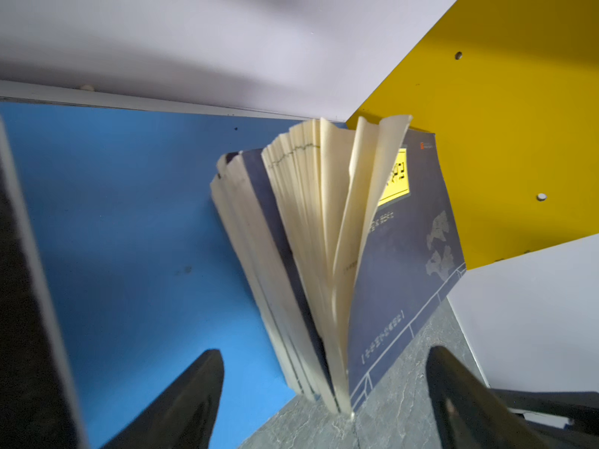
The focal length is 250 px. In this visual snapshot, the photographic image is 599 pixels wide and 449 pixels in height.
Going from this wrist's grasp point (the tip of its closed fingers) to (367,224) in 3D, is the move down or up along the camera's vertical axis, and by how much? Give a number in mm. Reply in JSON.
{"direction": "up", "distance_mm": 50}

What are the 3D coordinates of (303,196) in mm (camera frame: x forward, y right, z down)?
(113, 2, -12)

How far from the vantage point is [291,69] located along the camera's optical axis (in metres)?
0.41

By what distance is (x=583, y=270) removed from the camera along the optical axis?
392mm

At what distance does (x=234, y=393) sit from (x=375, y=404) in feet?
0.94

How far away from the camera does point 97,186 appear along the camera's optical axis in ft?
0.48

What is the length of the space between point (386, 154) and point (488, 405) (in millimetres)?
90

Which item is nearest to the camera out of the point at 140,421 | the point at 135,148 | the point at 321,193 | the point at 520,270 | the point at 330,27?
the point at 140,421

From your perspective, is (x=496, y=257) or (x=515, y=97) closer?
(x=515, y=97)

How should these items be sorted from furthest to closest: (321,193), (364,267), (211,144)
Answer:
1. (211,144)
2. (364,267)
3. (321,193)

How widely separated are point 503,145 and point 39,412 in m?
0.28

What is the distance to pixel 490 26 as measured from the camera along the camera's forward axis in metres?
0.18

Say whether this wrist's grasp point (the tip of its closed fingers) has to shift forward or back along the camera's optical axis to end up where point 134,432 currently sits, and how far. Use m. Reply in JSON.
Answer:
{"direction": "back", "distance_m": 0.031}

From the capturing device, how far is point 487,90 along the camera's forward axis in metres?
0.18

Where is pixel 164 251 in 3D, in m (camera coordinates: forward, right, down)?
(0.154, -0.077, 0.015)

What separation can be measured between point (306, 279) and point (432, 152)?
0.559 ft

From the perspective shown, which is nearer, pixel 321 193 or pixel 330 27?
pixel 321 193

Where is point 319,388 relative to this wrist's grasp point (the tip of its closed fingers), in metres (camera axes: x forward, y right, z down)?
(0.038, 0.004, 0.030)

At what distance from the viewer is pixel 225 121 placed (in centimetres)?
21.2

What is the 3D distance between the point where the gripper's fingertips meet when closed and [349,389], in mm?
37

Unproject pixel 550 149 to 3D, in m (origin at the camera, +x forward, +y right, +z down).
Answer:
(0.163, 0.177, -0.050)

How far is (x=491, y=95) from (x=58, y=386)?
0.28 m

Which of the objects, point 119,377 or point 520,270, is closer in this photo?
point 119,377

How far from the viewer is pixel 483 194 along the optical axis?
201 mm

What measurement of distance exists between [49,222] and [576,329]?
70.4 centimetres

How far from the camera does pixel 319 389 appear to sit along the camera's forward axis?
0.13 m

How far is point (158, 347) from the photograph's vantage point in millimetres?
136
